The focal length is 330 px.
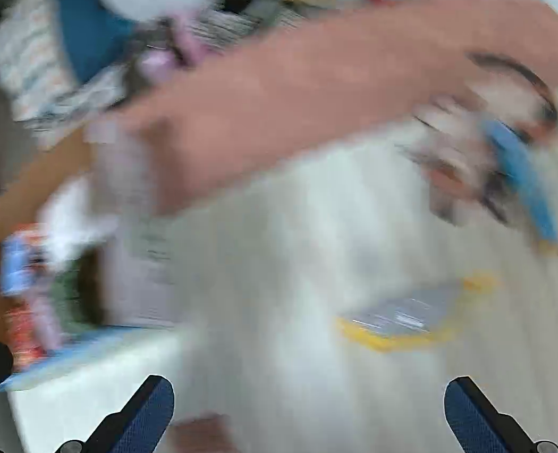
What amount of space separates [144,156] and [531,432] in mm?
562

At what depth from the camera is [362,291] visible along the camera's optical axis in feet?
0.981

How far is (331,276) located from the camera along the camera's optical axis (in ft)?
1.020

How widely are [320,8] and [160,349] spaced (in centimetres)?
101.4

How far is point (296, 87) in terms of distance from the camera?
0.399 m

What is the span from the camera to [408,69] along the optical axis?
0.373 m

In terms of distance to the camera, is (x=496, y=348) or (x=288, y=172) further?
(x=288, y=172)

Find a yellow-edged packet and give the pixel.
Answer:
(411, 317)

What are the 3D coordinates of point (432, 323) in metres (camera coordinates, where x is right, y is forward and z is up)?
(0.144, 0.272, -0.087)

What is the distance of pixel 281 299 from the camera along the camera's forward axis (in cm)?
31.5

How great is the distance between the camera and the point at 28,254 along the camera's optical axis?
0.386 metres

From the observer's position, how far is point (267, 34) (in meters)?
0.452

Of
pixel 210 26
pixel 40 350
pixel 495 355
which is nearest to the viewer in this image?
pixel 495 355

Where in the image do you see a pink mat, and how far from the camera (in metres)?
(337, 79), 0.390 metres

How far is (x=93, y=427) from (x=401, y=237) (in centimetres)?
44.3

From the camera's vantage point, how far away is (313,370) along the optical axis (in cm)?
28.5

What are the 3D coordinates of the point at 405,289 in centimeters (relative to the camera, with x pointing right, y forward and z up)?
(11.9, 28.9, -5.7)

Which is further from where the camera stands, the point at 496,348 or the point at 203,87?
the point at 203,87

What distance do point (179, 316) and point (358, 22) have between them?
476mm
